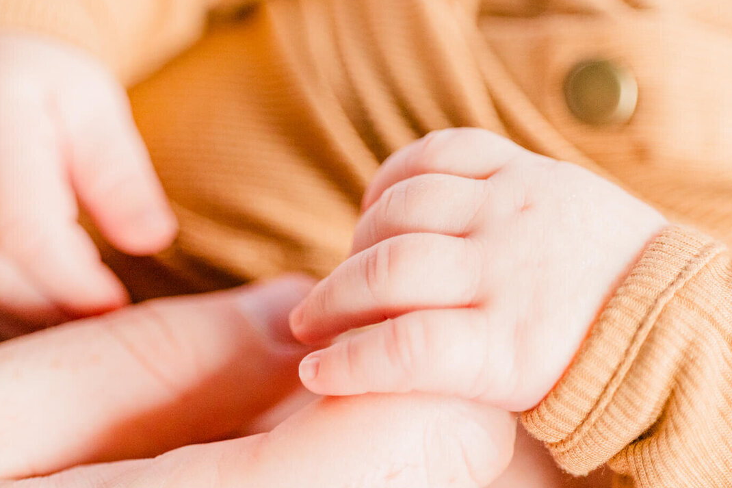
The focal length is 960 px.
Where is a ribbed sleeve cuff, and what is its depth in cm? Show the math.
Location: (612, 358)
Edges: (559, 463), (687, 228)
Size in pixels = √((687 − 559)² + (463 − 228)²) = 268 px
True size ≈ 4.6 cm
Distance = focal length × true size / size in pixels = 960 × 4.6 / 268 = 16.5 cm
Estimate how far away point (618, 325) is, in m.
0.163
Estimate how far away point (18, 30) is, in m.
0.218
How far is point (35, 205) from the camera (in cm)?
19.9
